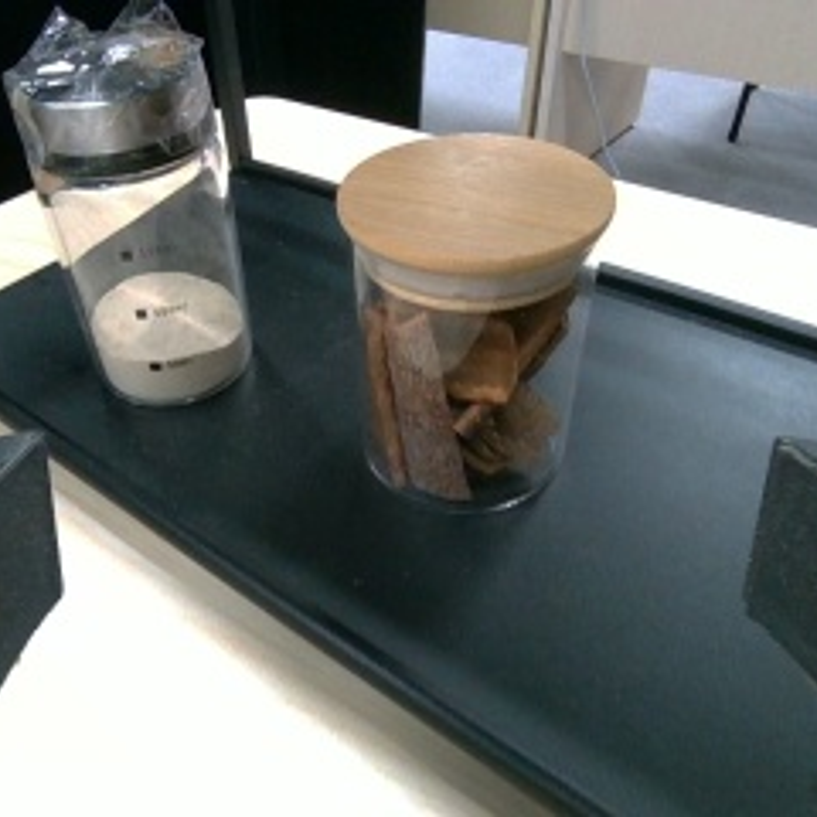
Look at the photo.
Query: Depth reading at the jar seen at (471, 212)?
(A) 4 inches
(B) 11 inches
(C) 19 inches
(D) 7 inches
Result: (D)
Query: Ignore everything else; how wide is the jar seen at (471, 212)? A rough figure will do.
Result: 2 inches
Query: What size is the jar seen at (471, 212) along its longest edge?
(A) 4 inches
(B) 3 inches
(C) 2 inches
Result: (A)
